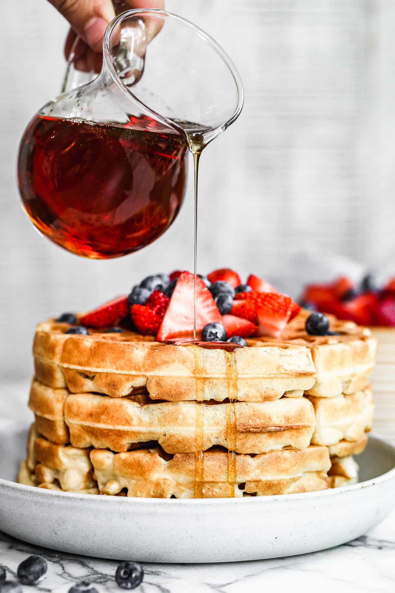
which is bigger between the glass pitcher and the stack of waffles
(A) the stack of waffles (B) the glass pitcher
A
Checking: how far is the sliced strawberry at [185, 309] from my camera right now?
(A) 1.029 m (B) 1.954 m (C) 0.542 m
C
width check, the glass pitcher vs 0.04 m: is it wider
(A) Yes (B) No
A
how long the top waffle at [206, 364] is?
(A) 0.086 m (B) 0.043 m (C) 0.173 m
C
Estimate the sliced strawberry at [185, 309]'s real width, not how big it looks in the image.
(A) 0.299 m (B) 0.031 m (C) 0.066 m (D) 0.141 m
B
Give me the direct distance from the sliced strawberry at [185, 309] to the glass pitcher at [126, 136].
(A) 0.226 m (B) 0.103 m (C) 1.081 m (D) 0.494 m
B
